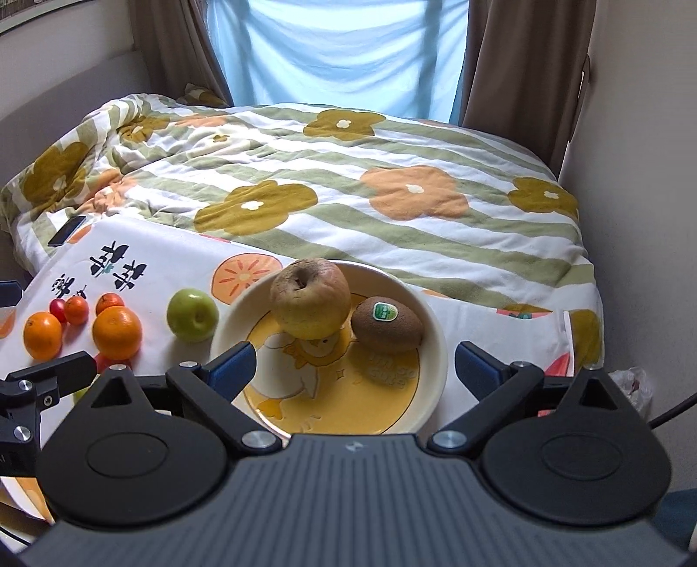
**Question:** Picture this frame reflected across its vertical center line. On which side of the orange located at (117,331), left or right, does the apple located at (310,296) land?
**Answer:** left

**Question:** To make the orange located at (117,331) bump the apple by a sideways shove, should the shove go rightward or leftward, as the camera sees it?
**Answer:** rightward

